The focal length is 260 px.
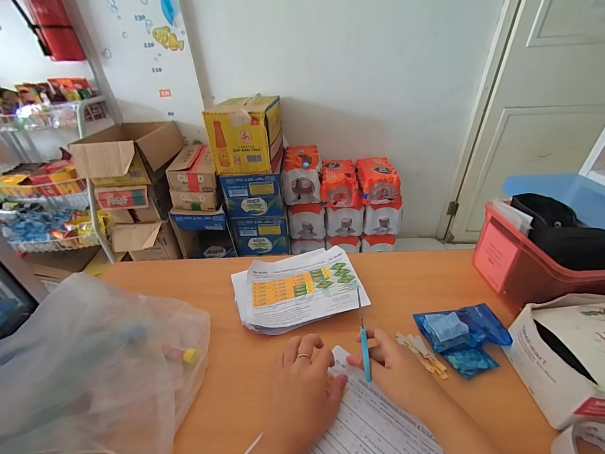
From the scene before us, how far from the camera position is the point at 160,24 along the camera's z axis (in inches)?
48.21

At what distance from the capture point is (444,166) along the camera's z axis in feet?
5.093

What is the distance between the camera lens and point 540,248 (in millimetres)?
385

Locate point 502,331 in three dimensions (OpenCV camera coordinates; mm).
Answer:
(299, 157, 392)

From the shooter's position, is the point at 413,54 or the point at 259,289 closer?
the point at 259,289

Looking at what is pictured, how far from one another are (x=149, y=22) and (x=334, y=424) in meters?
1.673

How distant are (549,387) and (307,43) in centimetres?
164.1

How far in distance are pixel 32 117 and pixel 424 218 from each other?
2137 millimetres

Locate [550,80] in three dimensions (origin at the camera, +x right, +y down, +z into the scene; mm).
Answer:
(1157, -682, 1220)

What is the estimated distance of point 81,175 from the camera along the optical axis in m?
1.165

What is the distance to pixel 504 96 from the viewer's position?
130.8 centimetres

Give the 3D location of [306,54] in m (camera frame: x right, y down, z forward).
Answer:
(0.021, -0.949, 1.443)

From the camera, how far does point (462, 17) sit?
128.5 centimetres

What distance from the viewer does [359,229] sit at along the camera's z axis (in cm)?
145.7

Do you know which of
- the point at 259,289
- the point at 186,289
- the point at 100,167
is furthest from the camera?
the point at 100,167

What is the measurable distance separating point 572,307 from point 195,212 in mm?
1259

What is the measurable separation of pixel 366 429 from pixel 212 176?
1.104m

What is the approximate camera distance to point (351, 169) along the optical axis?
1.395m

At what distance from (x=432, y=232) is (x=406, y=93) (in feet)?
2.858

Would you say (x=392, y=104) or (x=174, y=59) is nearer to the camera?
(x=174, y=59)

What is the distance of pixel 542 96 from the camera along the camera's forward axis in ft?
4.115

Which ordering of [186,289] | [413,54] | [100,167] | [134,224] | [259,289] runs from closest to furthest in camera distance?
1. [259,289]
2. [186,289]
3. [100,167]
4. [134,224]
5. [413,54]
